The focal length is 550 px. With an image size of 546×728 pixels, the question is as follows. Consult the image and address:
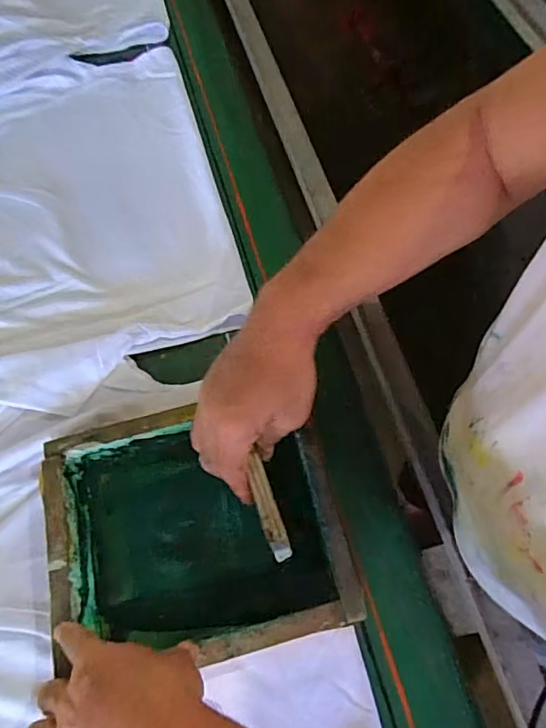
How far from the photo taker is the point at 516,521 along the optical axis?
35.7 cm

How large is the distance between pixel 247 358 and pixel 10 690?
0.368m

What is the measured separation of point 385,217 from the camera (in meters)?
0.417

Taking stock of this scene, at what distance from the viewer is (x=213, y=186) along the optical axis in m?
0.734

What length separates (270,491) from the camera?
1.432 feet

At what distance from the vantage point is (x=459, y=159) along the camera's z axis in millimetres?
400

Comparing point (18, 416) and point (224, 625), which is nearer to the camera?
point (224, 625)

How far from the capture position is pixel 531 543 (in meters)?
0.345

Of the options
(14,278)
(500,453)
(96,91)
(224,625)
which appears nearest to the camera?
(500,453)

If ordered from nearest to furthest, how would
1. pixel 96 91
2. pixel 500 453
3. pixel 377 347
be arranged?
pixel 500 453, pixel 377 347, pixel 96 91

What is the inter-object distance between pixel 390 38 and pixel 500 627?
1200mm

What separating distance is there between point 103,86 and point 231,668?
0.806 m

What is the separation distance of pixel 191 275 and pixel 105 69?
1.377 ft

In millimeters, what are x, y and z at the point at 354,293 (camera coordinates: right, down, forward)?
(66, -56, 430)

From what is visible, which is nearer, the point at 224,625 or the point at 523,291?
the point at 523,291

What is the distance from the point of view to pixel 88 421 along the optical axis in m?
0.586

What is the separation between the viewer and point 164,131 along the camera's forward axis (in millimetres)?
800

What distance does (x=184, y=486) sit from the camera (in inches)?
22.17

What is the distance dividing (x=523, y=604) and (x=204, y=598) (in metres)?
0.287

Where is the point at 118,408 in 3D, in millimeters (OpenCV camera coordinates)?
(-161, 48, 597)

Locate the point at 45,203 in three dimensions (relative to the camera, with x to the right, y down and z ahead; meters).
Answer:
(-0.297, -0.213, 0.752)

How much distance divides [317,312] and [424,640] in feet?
1.076

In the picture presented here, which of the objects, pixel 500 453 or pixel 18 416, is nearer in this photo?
pixel 500 453
